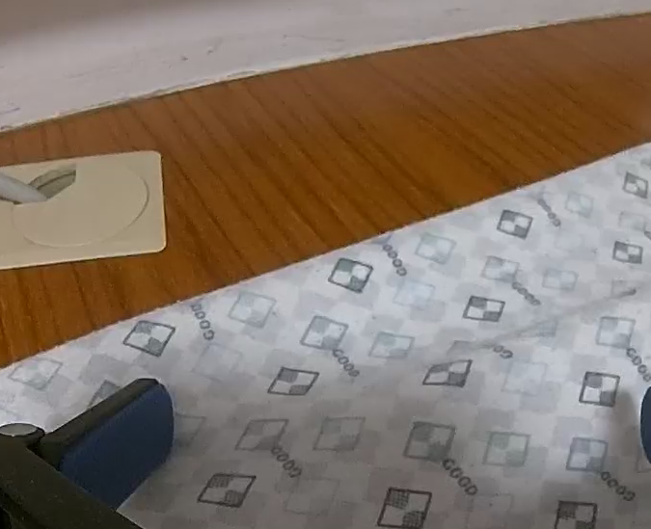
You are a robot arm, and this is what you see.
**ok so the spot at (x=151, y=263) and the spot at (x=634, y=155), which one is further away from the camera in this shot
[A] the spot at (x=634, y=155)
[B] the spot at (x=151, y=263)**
[A] the spot at (x=634, y=155)

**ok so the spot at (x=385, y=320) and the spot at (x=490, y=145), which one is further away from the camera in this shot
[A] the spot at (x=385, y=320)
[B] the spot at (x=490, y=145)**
[B] the spot at (x=490, y=145)

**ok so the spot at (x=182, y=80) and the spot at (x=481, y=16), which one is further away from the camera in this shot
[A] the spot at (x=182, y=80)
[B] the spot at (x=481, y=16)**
[B] the spot at (x=481, y=16)

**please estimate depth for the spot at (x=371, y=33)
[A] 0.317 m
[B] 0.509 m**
[A] 0.317 m

